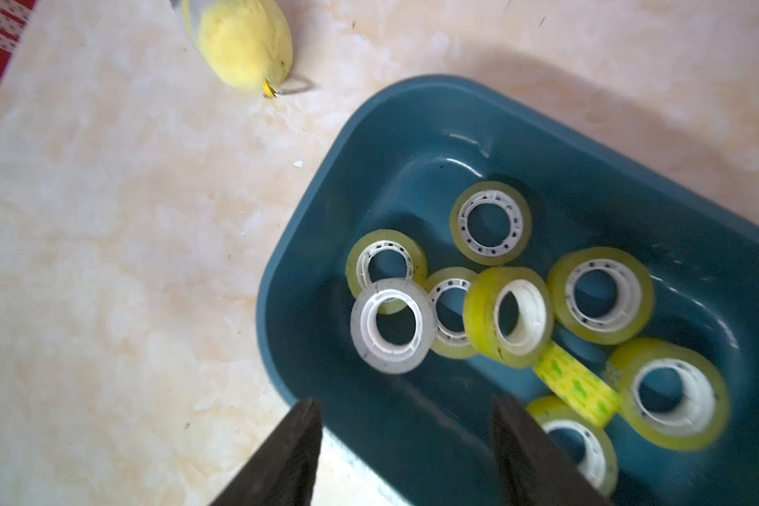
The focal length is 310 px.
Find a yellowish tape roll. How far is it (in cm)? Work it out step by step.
Position in the image: (688, 428)
Edges: (650, 442), (682, 347)
Size in pixels = sqrt((682 - 650)^2 + (442 - 347)^2) = 100 px
Physical size: about 4.8 cm
Depth = focal length * physical size / size in pixels = 310 * 4.8 / 100 = 14.9 cm
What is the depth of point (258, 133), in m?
0.239
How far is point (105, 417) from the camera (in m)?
0.248
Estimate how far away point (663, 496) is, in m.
0.168
